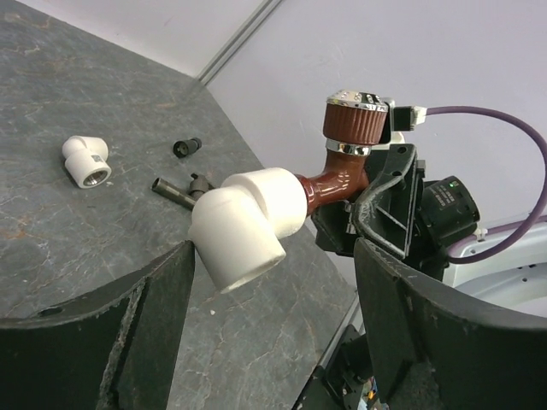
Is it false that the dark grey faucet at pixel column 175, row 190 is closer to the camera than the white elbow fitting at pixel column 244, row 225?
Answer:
yes
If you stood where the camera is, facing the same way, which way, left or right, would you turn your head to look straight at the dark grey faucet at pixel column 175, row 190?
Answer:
left
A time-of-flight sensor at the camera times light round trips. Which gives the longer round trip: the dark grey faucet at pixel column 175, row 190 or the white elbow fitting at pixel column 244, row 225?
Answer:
the dark grey faucet
